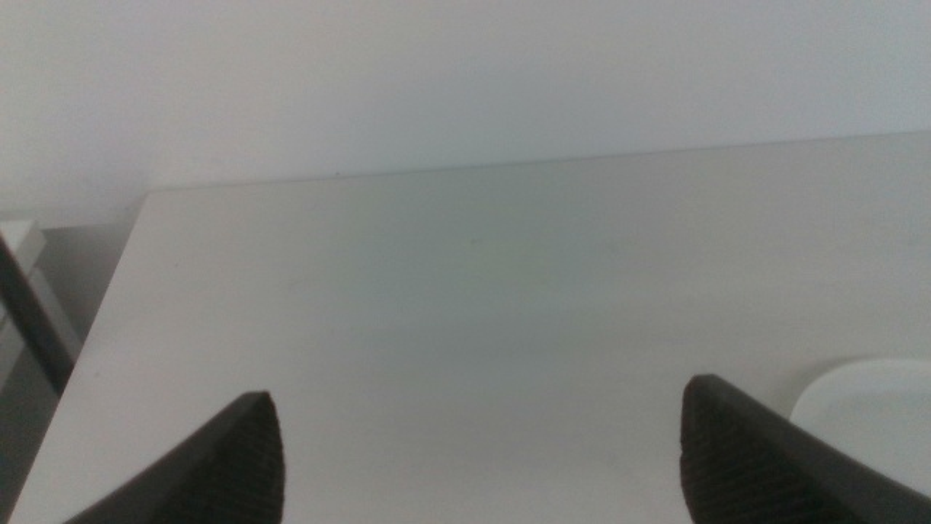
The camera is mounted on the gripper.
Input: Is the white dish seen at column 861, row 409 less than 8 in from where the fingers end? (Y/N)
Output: N
